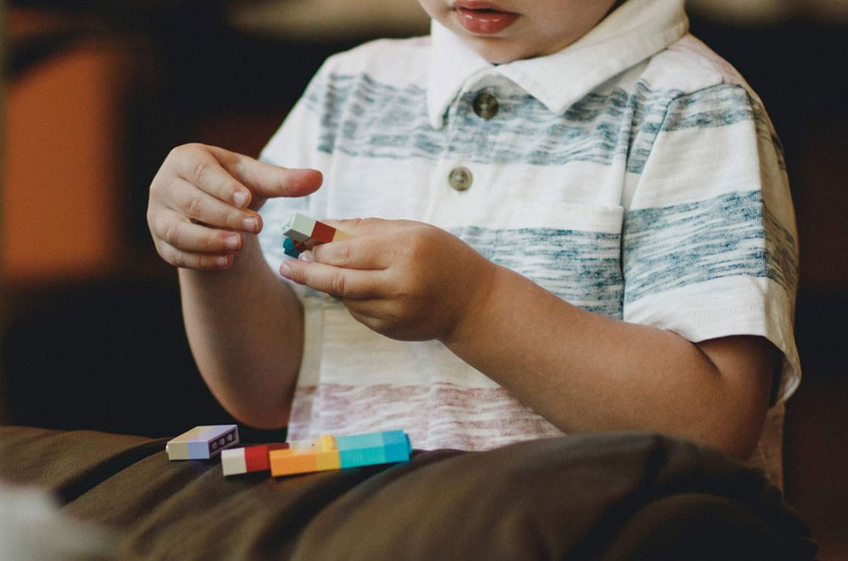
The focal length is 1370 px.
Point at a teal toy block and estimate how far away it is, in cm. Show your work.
Location: (373, 448)
Opposite edges: (338, 452), (410, 445)
Apparent size = √((410 − 338)² + (452 − 445)²) = 72 px
True size ≈ 2.8 cm
Distance = focal length × true size / apparent size = 1370 × 2.8 / 72 = 53.3 cm
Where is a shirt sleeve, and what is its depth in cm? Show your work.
Location: (713, 226)
Opposite edges: (700, 91), (777, 402)
Apparent size = √((777 − 700)² + (402 − 91)²) = 320 px
True size ≈ 16.1 cm
Distance = focal length × true size / apparent size = 1370 × 16.1 / 320 = 68.9 cm
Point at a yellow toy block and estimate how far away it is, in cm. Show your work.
Location: (305, 457)
Opposite edges: (270, 464), (337, 451)
Apparent size = √((337 − 270)² + (464 − 451)²) = 68 px
True size ≈ 2.7 cm
Distance = focal length × true size / apparent size = 1370 × 2.7 / 68 = 54.4 cm
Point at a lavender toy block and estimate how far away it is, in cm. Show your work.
Location: (202, 441)
Opposite edges: (165, 451), (237, 432)
Apparent size = √((237 − 165)² + (451 − 432)²) = 74 px
True size ≈ 3.1 cm
Distance = focal length × true size / apparent size = 1370 × 3.1 / 74 = 57.4 cm
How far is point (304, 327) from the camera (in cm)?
80.8
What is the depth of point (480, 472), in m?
0.467
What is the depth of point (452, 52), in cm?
78.6
